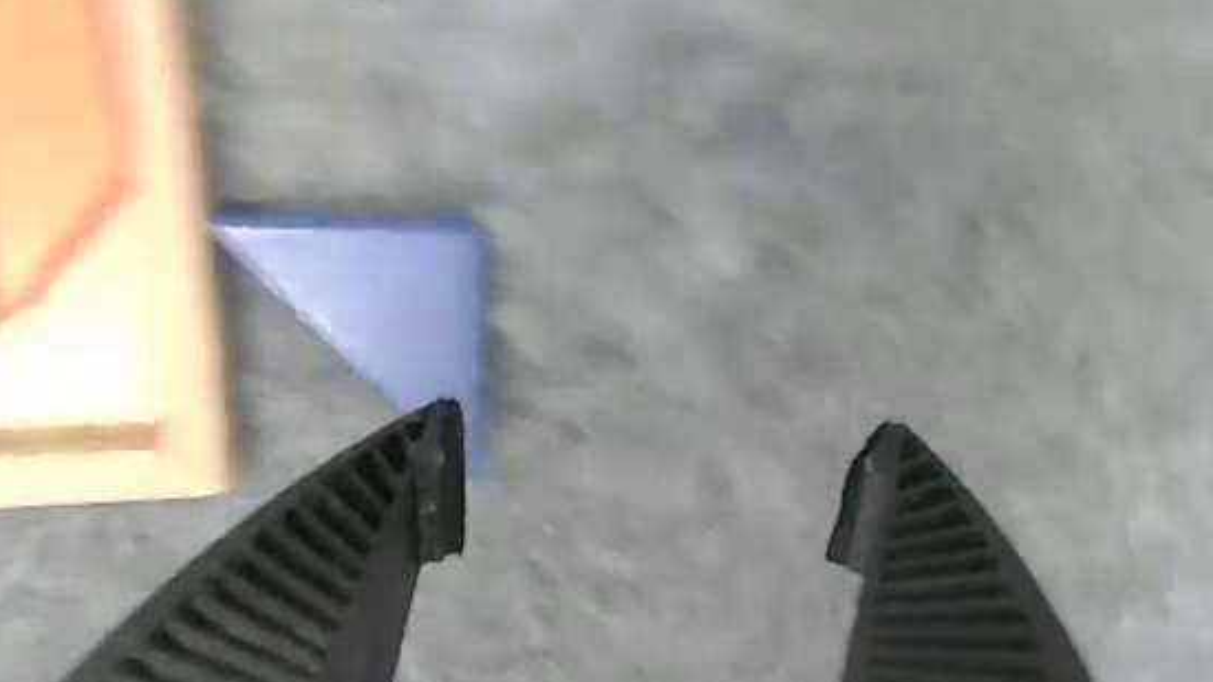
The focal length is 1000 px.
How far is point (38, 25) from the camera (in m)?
0.164
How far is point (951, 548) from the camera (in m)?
0.099
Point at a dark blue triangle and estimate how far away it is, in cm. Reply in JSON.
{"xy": [380, 303], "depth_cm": 18.0}
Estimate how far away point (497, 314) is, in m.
0.189
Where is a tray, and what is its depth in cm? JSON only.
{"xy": [181, 208], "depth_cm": 17.4}
